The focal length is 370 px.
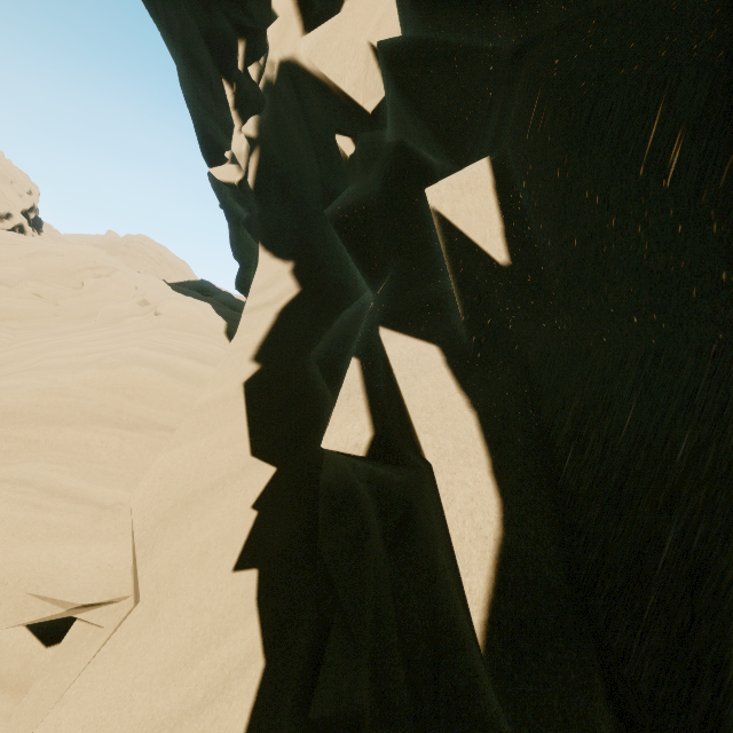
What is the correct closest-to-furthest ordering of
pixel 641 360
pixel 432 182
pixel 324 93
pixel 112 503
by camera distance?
pixel 641 360, pixel 432 182, pixel 112 503, pixel 324 93

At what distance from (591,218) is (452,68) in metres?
1.78

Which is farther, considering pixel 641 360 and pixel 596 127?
pixel 596 127

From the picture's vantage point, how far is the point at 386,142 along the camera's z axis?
369 cm

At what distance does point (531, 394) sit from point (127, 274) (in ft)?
59.4

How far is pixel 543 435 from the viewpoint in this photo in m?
1.38

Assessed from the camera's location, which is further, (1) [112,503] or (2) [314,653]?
(1) [112,503]

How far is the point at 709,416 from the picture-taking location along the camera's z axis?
85 cm

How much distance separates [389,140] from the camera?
142 inches

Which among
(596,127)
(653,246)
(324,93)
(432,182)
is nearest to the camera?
(653,246)

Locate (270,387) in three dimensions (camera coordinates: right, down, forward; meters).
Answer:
(-1.36, 0.30, 5.22)

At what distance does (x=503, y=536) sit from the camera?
111cm

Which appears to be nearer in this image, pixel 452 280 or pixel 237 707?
pixel 452 280

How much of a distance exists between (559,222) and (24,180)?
81562 millimetres

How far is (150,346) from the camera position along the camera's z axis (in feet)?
26.4

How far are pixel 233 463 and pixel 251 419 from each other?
65cm

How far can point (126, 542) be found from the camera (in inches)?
175

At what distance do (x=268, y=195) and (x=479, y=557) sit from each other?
893 centimetres

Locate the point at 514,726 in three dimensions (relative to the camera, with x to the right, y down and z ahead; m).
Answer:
(0.37, 0.90, 0.92)

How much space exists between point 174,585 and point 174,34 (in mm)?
18450

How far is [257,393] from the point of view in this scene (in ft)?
16.9

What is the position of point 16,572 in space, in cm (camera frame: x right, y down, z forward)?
(-351, 207, 368)

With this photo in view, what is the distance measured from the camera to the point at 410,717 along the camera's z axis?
5.95 ft
